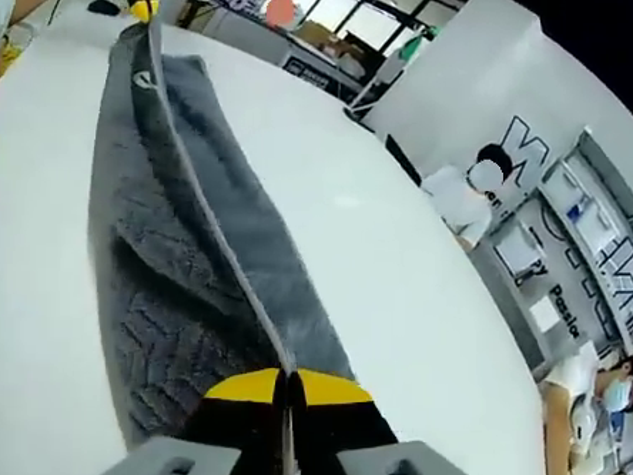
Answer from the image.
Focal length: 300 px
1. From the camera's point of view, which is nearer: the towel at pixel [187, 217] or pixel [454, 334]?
The towel at pixel [187, 217] is closest.
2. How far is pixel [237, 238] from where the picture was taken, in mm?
About 300 millimetres.
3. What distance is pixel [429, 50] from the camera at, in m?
The camera is 2.559 metres from pixel [429, 50].
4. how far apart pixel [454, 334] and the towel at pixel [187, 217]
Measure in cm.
Looks like 49.8 centimetres.
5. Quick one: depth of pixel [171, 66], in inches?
That's 18.1 inches.
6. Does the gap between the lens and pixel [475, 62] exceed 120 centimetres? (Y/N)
Y
